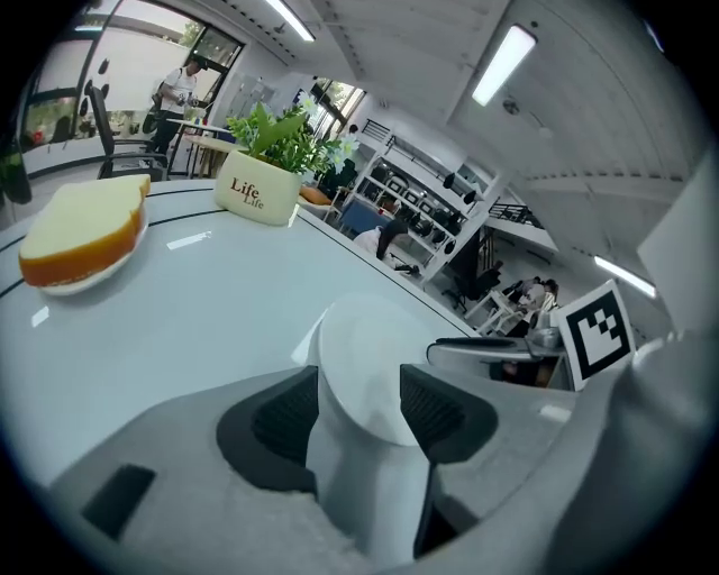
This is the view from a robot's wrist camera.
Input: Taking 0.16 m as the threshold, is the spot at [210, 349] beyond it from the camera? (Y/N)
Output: N.
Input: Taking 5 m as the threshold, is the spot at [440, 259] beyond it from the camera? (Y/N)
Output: N.
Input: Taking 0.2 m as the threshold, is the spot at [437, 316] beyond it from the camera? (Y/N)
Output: Y.
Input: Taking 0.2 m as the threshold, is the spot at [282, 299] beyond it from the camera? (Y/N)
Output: N.
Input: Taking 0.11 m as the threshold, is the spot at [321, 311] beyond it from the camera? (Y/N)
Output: Y.
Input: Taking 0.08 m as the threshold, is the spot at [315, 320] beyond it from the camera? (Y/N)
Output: Y.
